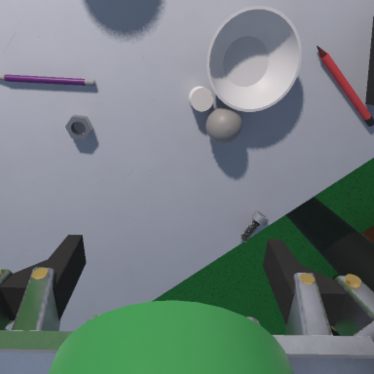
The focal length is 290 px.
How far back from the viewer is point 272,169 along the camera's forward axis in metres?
0.40

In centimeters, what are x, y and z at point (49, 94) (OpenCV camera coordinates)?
(-15.8, -10.5, 33.0)

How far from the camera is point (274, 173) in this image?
0.40 m

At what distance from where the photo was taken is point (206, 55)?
1.096 ft

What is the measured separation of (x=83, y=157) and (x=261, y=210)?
0.26 meters

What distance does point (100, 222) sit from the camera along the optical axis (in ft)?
1.31

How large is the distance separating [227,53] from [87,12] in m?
0.16

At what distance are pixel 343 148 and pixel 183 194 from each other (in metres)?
0.23

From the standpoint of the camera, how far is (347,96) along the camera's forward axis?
0.37 meters

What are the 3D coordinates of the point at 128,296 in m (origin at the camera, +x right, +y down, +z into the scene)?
(-0.092, 0.173, 0.457)

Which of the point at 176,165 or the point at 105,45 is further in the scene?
the point at 176,165

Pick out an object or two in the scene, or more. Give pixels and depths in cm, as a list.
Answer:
- pen [46,80]: 31.7 cm
- nut [73,132]: 33.9 cm
- cap [200,98]: 33.2 cm
- bowl [253,59]: 33.8 cm
- bolt [253,225]: 41.5 cm
- ball [224,124]: 32.6 cm

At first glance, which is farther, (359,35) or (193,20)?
(359,35)

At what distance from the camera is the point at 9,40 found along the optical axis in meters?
0.30

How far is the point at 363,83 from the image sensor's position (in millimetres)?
370

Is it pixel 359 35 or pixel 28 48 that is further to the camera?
pixel 359 35

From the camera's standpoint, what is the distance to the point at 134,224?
408mm

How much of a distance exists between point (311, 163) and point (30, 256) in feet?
1.36
